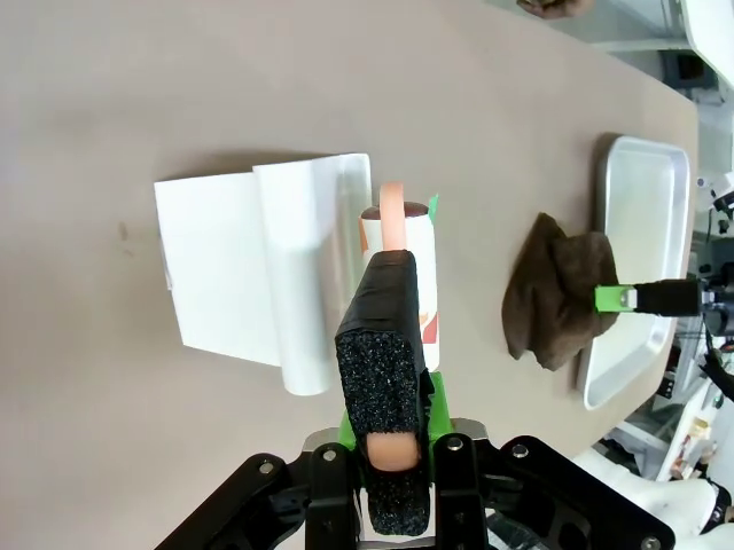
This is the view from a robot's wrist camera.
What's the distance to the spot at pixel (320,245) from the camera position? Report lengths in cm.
roughly 17.8 cm
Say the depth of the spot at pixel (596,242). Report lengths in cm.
roughly 32.6 cm
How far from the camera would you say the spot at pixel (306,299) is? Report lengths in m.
roughly 0.179 m
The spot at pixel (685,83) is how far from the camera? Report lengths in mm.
roughly 2281 mm
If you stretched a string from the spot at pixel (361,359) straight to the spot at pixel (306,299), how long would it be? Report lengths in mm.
roughly 86 mm
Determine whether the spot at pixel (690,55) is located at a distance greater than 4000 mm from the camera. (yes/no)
no
